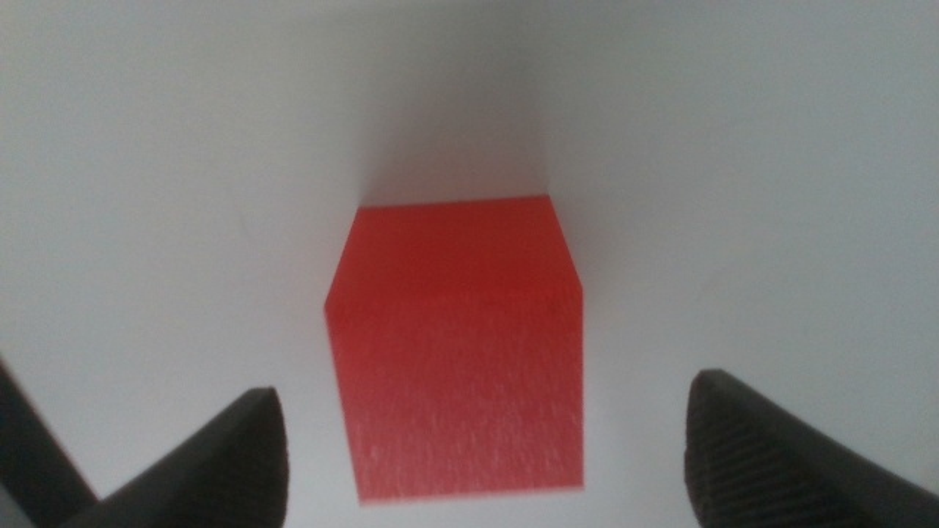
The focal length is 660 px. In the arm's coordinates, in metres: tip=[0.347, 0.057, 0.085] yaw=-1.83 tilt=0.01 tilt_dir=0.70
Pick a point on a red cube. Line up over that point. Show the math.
Red cube: pixel (458, 349)
Going straight down, the gripper lands at: (496, 399)
Offset right in the image ≈ -0.006 m
Offset up in the image ≈ 0.011 m
Image right, in the arm's axes = (cos(yaw), sin(yaw)) = (cos(-1.83), sin(-1.83)) = (-0.256, -0.967)
Image up, in the arm's axes = (-sin(yaw), cos(yaw)) = (0.967, -0.256)
Move = offset right · image right + offset up · image up = -0.006 · (-0.256, -0.967) + 0.011 · (0.967, -0.256) = (0.012, 0.003) m
Target = tip + move = (0.347, 0.057) + (0.012, 0.003) = (0.359, 0.060) m
Length of the move = √(0.012² + 0.003²) = 0.012 m
Lined up to begin with (within 0.02 m)? 0.012 < 0.02, so yes
